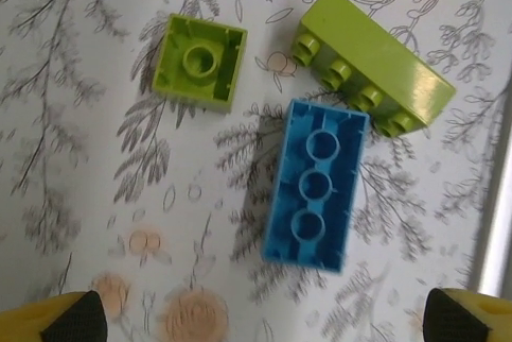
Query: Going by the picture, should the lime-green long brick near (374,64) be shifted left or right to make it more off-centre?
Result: right
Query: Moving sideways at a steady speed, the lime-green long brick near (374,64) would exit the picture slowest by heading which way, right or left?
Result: left
